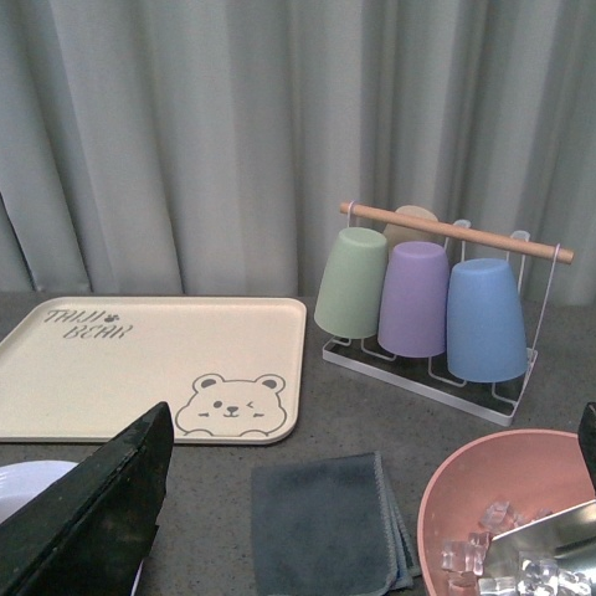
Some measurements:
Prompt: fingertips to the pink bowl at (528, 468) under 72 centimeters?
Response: yes

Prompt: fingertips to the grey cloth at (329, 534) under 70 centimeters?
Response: yes

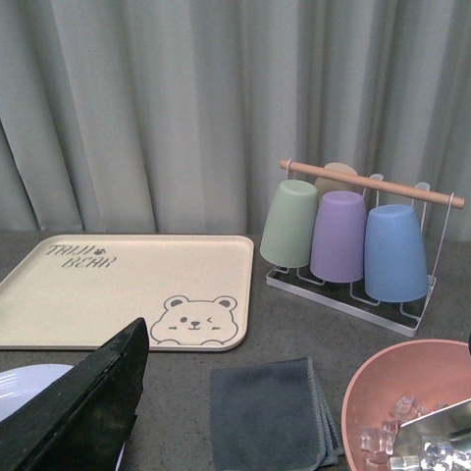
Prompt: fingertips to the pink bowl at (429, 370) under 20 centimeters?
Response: no

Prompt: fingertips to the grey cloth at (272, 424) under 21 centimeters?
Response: no

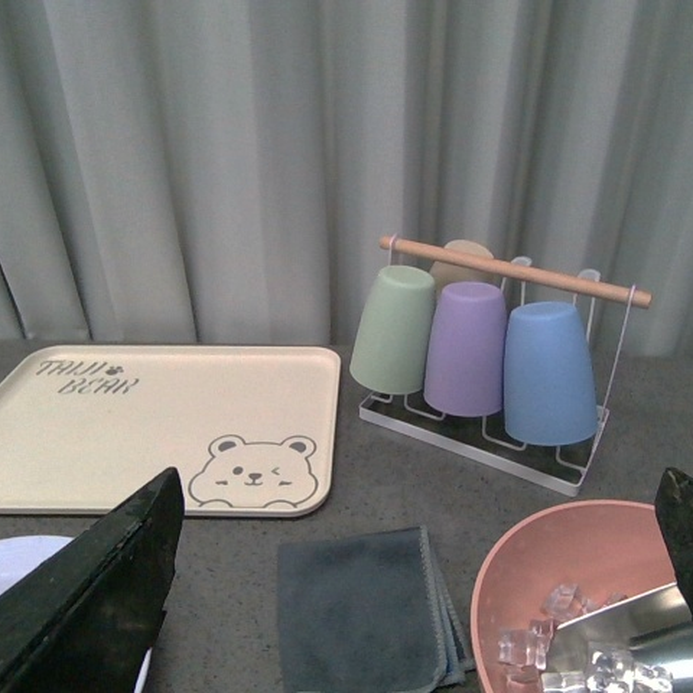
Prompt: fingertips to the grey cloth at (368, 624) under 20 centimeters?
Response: no

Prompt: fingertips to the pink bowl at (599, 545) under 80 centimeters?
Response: yes

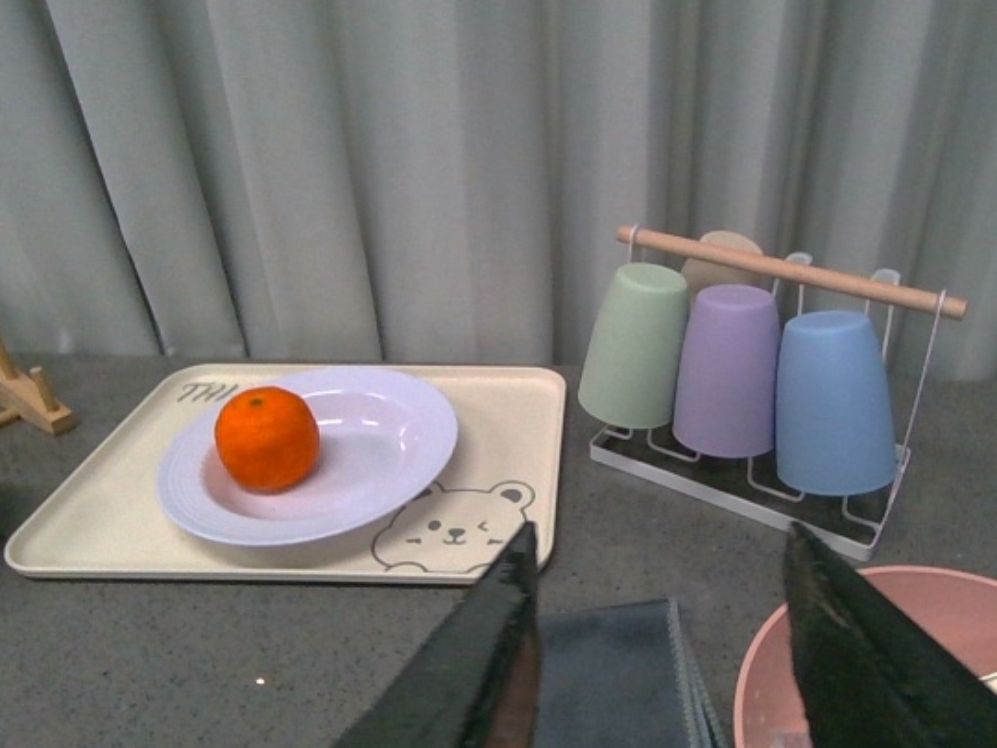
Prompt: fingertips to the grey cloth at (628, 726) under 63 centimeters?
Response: yes

